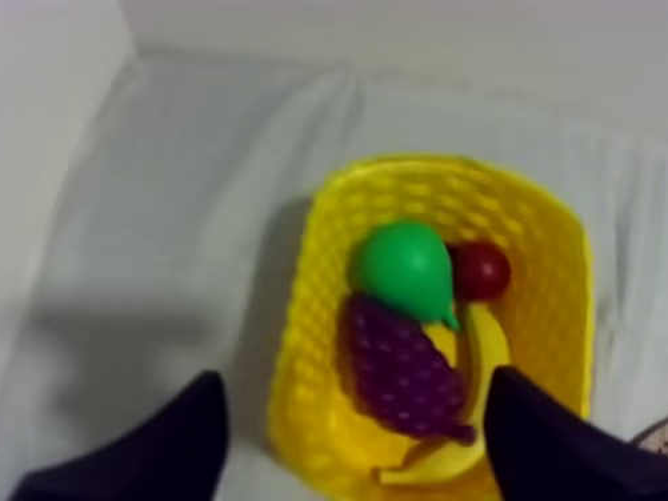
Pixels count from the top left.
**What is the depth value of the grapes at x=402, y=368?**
Roughly 337 millimeters from the viewpoint.

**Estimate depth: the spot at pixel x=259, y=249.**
Its depth is about 451 millimeters.

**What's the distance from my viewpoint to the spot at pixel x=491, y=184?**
367 millimeters, roughly.

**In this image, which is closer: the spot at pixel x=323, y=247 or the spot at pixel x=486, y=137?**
I'd say the spot at pixel x=323, y=247.

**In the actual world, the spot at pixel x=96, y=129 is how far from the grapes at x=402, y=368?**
Somewhere around 412 millimeters.

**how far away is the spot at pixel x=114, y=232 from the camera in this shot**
Close to 464 millimeters.

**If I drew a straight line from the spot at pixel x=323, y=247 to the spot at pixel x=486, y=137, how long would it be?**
approx 233 millimeters

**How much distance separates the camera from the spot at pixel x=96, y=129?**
514 millimeters, roughly.

